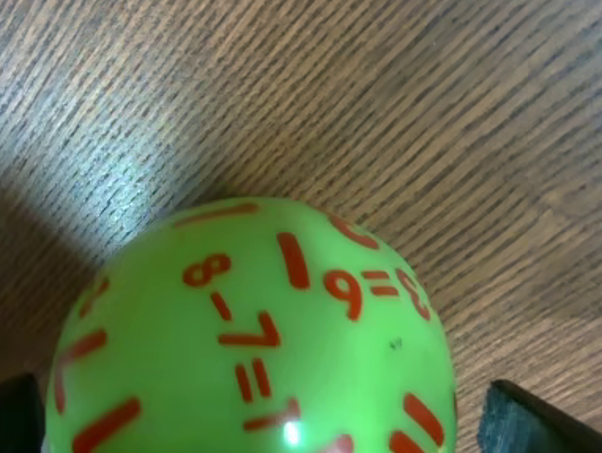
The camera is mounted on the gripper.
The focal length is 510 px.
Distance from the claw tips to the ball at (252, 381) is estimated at 0.037 m.
